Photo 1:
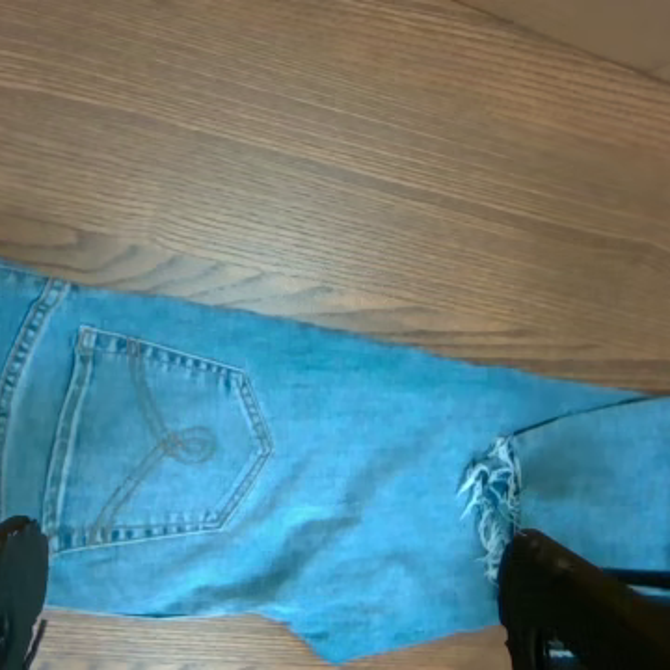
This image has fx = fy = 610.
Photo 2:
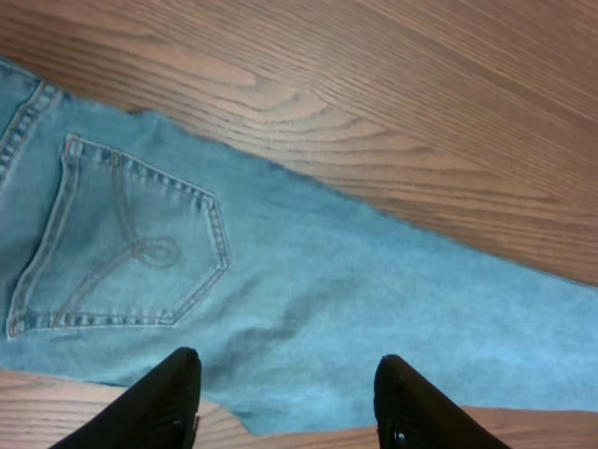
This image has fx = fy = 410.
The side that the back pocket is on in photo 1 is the left.
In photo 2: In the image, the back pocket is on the left.
